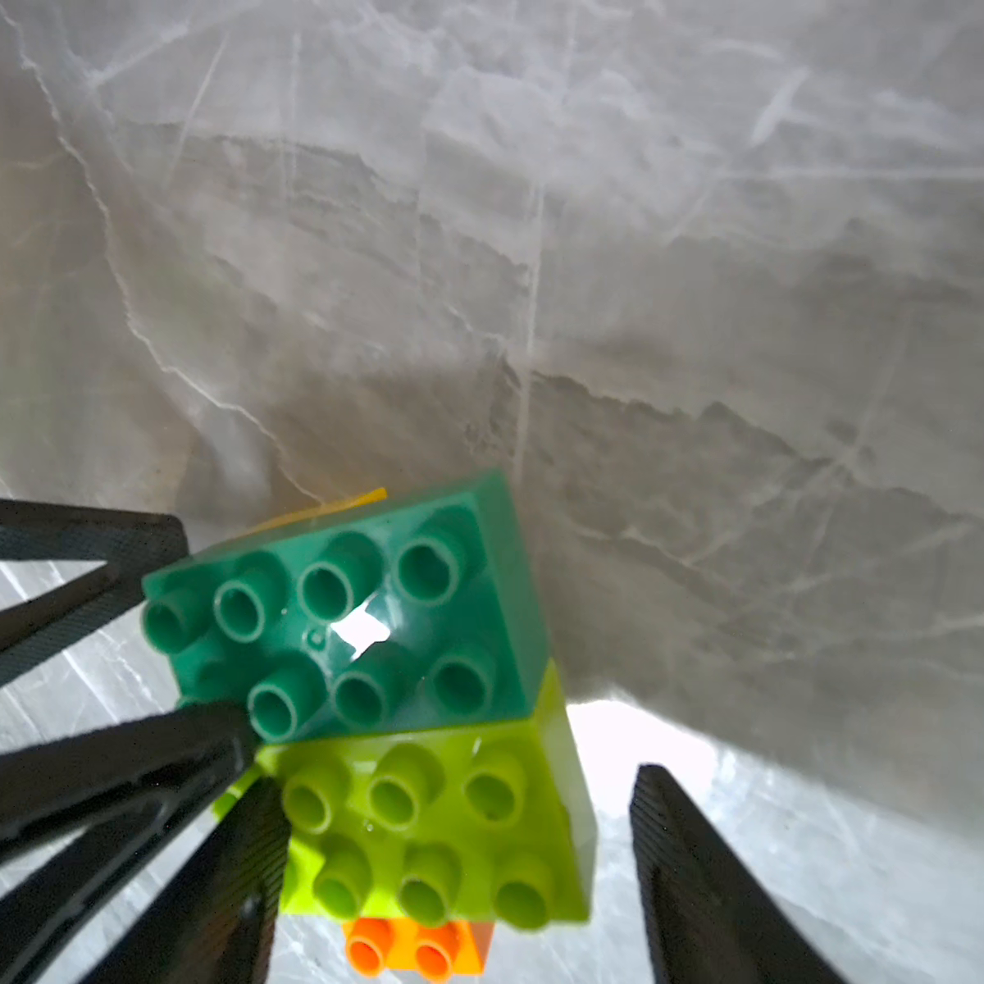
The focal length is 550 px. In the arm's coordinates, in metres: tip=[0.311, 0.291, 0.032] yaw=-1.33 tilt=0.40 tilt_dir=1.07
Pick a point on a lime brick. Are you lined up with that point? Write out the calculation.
Lime brick: pixel (429, 826)
Spot straight below the gripper: (448, 805)
Gap right in the image ≈ 0.000 m
Gap up in the image ≈ 0.003 m
Image right, in the arm's axes = (cos(yaw), sin(yaw)) = (cos(-1.33), sin(-1.33)) = (0.238, -0.971)
Image up, in the arm's axes = (-sin(yaw), cos(yaw)) = (0.971, 0.238)
Move = gap right × image right + gap up × image up = 0.000 × (0.238, -0.971) + 0.003 × (0.971, 0.238) = (0.003, 0.001) m
Target = tip + move = (0.311, 0.291) + (0.003, 0.001) = (0.314, 0.292) m
Distance to move = √(0.003² + 0.001²) = 0.003 m
Lined up (within 0.02 m)? 0.003 < 0.02, so yes
